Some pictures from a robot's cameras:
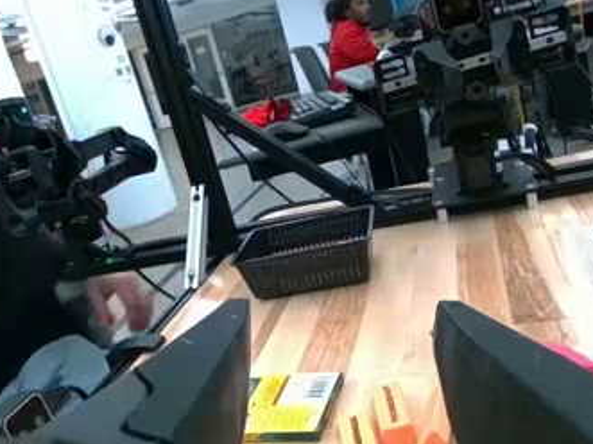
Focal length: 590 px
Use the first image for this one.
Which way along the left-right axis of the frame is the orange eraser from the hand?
right
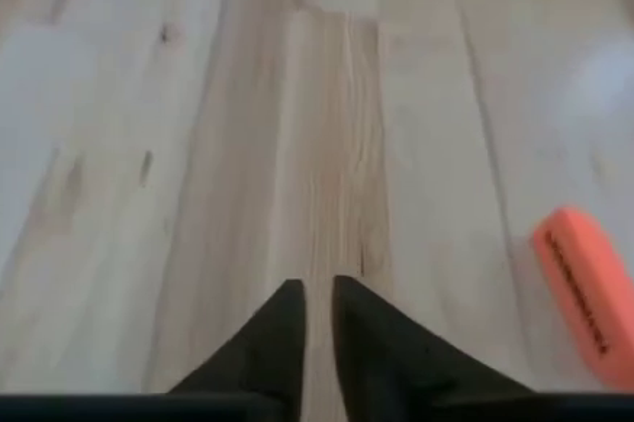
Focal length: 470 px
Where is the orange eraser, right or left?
right
